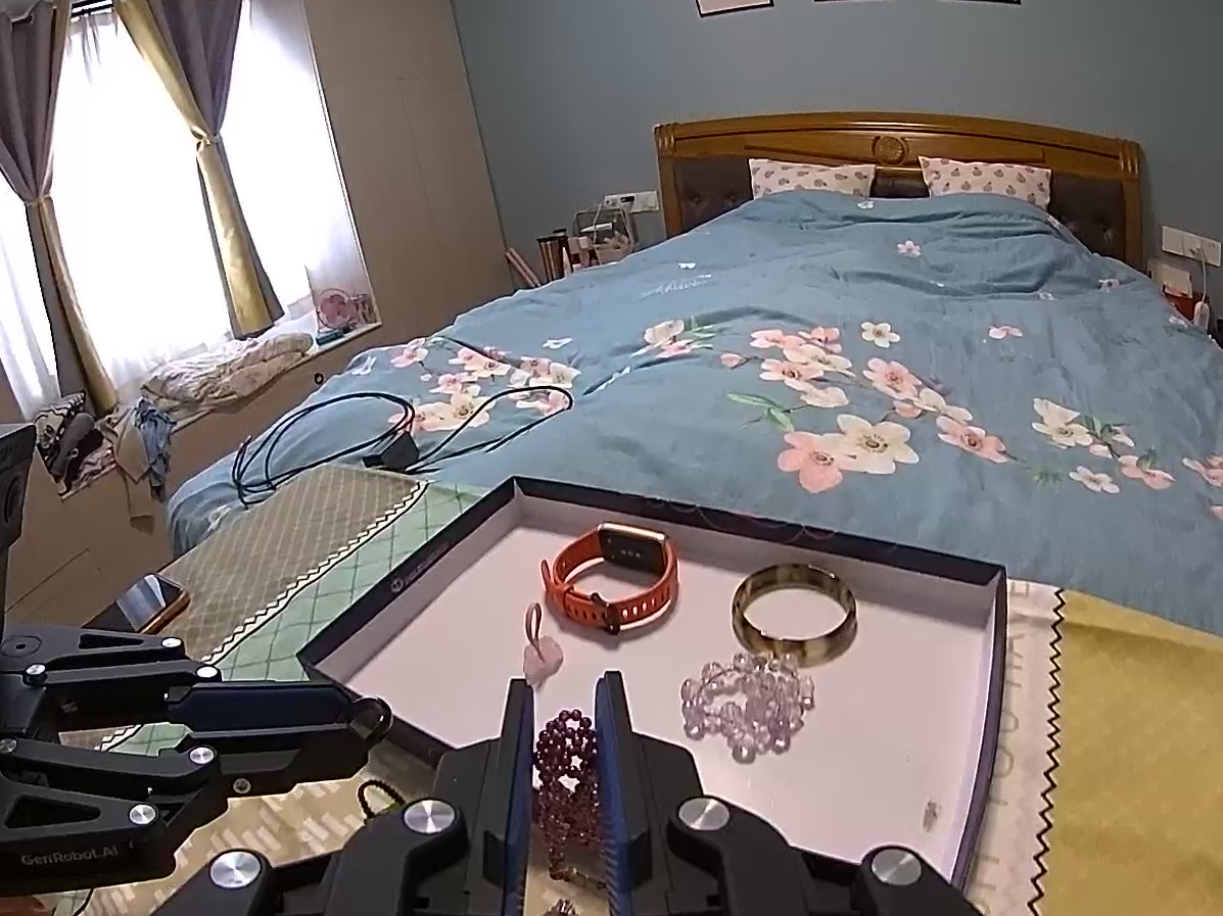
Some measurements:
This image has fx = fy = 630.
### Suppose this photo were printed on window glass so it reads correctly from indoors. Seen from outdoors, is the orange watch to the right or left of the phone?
left

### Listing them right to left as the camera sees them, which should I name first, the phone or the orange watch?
the orange watch

